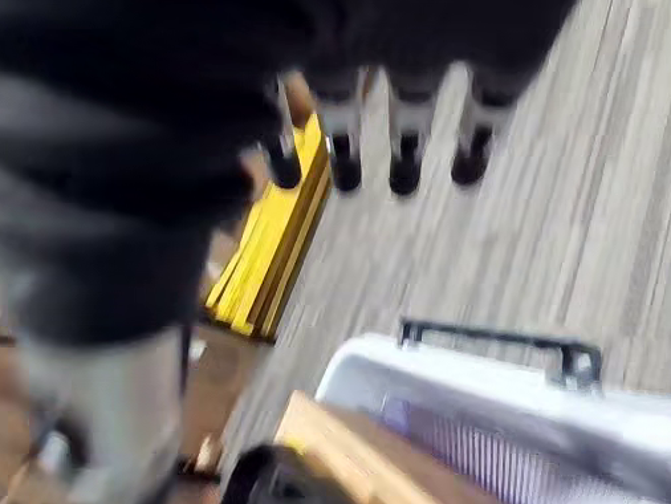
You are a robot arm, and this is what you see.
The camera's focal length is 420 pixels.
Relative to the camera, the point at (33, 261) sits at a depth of 7.2cm.
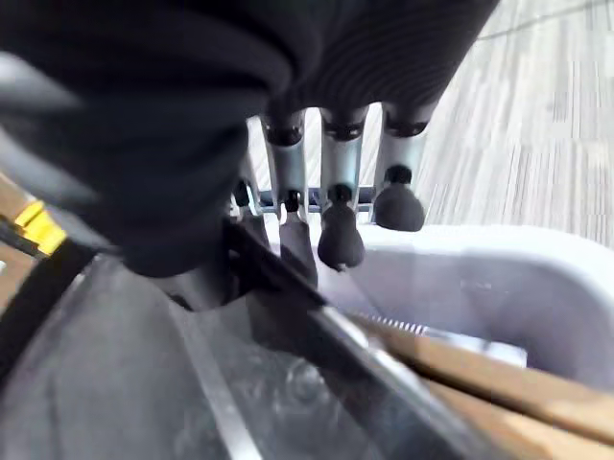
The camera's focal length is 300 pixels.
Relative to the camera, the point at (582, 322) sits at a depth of 11.4cm.
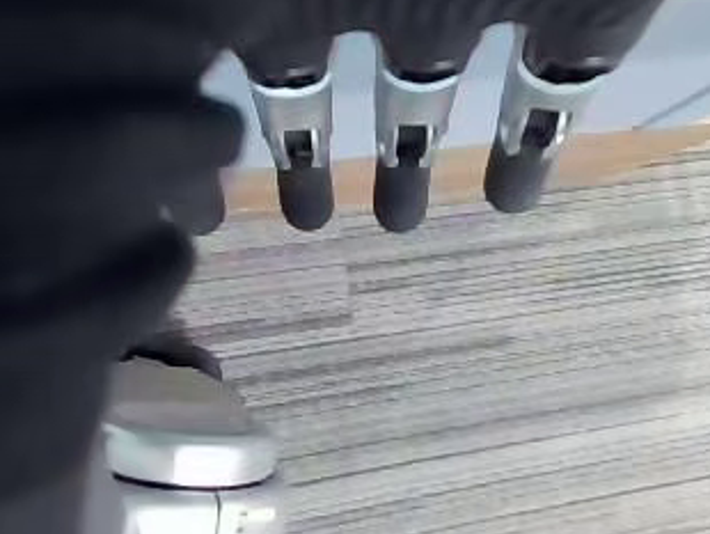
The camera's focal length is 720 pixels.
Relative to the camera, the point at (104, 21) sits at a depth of 6.1cm.
